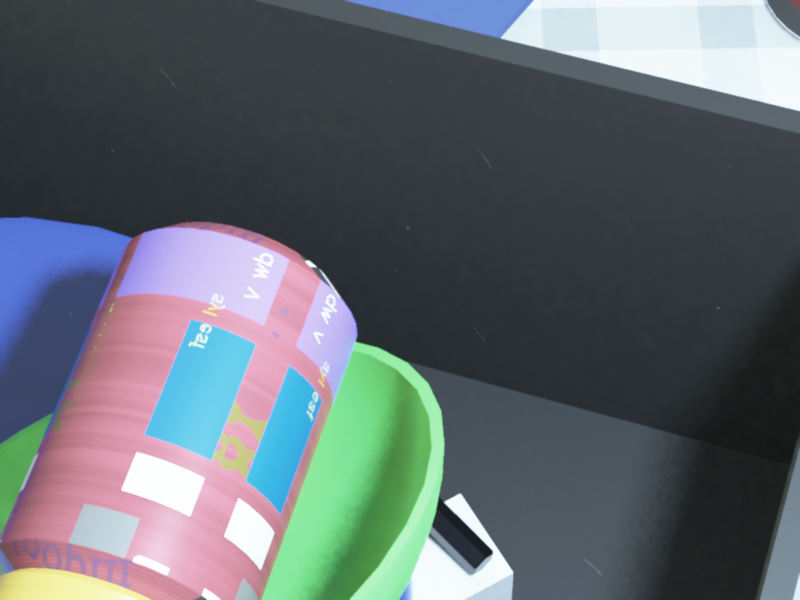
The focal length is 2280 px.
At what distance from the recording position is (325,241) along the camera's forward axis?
694mm

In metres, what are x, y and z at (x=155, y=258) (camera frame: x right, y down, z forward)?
(-0.059, -0.010, 0.550)

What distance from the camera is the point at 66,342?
0.63m

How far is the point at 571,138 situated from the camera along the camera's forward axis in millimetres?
612

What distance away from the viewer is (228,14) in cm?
61.4

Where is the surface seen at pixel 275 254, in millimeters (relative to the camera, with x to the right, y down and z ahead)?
(-30, -11, 548)

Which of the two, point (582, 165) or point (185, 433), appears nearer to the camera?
point (185, 433)

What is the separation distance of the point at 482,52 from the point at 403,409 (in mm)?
97

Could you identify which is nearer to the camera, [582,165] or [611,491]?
[582,165]

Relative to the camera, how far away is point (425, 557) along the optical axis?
669mm

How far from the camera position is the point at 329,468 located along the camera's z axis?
595 mm

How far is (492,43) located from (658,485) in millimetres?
181

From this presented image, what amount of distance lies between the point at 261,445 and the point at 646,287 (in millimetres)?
169

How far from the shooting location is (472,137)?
626 mm

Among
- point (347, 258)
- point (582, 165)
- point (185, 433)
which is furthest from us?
point (347, 258)

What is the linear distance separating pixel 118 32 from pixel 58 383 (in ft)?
0.33

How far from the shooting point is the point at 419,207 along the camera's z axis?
0.66 meters

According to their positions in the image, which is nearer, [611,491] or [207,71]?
[207,71]

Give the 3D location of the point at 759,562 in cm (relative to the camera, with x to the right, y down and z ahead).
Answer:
(11.0, 8.0, 69.9)

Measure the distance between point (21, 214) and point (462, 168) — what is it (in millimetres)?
172

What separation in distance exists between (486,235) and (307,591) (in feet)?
0.46

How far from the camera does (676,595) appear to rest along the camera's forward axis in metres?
0.69

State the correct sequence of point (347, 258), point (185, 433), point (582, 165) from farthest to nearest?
point (347, 258) > point (582, 165) > point (185, 433)
